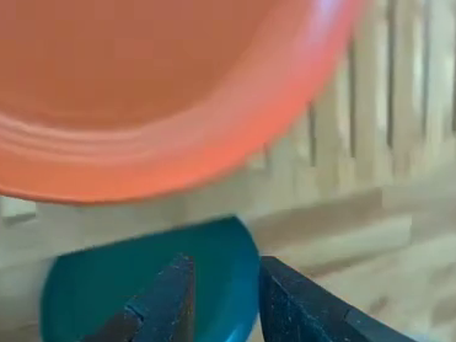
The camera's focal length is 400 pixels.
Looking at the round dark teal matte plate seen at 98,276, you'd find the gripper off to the right in this shot.
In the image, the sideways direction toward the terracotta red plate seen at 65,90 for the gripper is left.
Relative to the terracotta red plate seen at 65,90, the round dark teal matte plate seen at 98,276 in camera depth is farther.
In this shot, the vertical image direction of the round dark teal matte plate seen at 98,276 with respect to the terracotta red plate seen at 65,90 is down.
